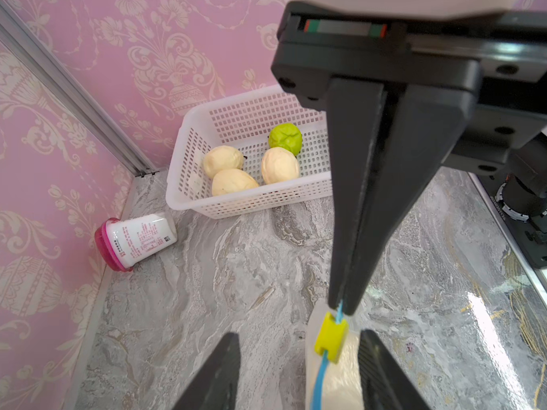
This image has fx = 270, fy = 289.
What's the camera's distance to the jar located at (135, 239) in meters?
0.515

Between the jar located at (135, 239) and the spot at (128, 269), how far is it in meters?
0.064

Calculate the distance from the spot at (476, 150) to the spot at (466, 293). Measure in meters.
0.355

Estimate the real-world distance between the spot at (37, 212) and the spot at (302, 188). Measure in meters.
0.442

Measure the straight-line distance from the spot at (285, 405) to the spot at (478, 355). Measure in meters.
0.264

